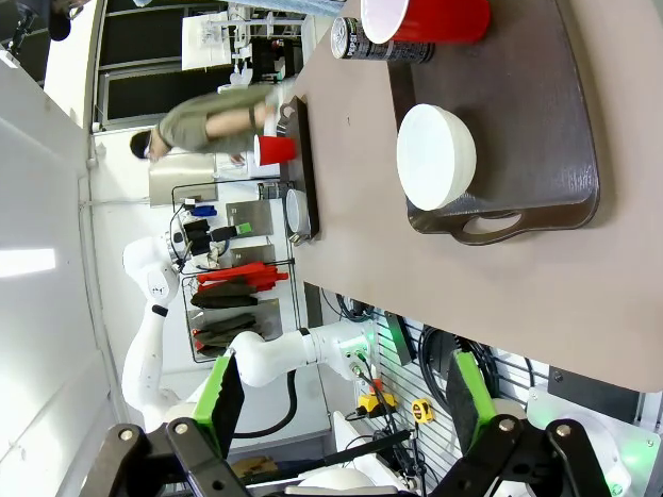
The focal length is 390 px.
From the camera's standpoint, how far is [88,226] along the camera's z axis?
370.6cm

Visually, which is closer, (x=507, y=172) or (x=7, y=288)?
(x=507, y=172)

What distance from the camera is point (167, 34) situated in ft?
13.407

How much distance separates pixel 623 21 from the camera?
19.0cm

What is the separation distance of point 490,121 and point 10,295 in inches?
123.47

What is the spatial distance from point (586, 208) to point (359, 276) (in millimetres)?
537

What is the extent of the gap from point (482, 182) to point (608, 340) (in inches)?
8.15

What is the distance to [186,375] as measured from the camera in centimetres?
409.8

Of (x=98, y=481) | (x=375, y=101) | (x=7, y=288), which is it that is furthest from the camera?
(x=7, y=288)

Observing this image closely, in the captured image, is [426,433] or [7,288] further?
[7,288]

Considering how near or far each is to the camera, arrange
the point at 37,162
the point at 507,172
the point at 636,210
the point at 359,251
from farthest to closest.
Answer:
the point at 37,162
the point at 359,251
the point at 507,172
the point at 636,210

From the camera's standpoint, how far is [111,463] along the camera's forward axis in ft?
0.262

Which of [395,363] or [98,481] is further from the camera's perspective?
[395,363]

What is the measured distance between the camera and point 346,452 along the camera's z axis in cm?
70.0

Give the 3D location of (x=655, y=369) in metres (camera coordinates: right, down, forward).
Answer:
(0.245, 0.091, 0.208)

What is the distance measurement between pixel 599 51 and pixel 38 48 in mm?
5148

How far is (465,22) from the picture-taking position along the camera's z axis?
0.312 meters

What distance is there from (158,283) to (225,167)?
3.724 metres

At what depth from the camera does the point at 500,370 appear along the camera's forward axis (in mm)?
596

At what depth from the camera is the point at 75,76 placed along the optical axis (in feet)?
11.261

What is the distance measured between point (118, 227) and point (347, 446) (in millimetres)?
3845

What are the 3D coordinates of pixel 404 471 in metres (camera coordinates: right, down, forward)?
(0.198, 0.606, 0.916)

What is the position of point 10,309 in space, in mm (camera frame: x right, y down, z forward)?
(-2354, 427, 2101)
